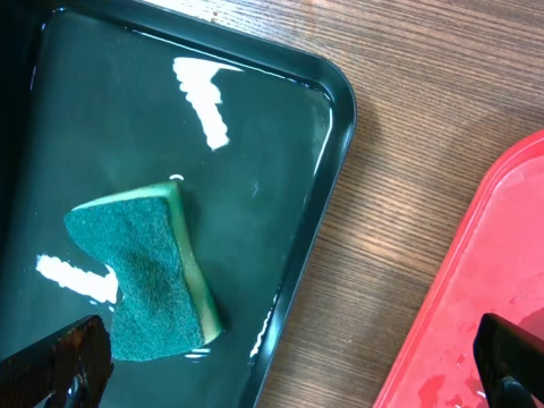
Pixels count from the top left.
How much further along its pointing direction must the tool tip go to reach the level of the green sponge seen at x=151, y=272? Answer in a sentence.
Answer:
Projected onto the approach axis, the distance from the fingertips to the green sponge seen at x=151, y=272 comes to 3.4 inches.
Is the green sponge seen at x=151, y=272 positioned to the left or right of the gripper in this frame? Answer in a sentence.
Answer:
Relative to the end effector, the green sponge seen at x=151, y=272 falls on the left.
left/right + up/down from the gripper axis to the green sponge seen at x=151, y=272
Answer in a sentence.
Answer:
In the tool frame, pointing the fingers straight at the green sponge seen at x=151, y=272 calls for a shift of 2.9 inches left and 1.7 inches down.
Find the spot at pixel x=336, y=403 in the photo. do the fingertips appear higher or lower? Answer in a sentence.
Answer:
In the photo, the fingertips appear higher than the spot at pixel x=336, y=403.
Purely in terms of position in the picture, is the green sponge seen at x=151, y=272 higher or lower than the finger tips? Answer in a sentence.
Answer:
The green sponge seen at x=151, y=272 is higher in the picture.
